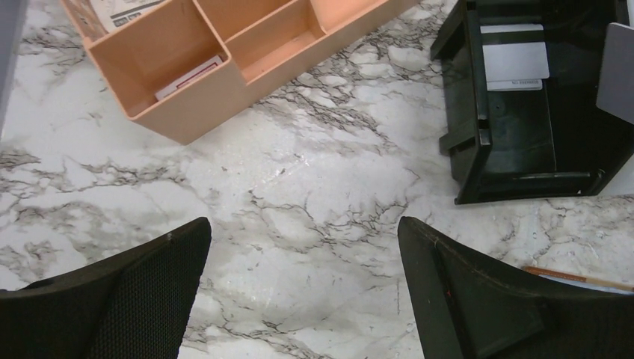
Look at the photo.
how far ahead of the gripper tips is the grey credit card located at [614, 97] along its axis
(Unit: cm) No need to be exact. ~9 cm.
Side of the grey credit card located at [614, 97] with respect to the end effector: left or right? Right.
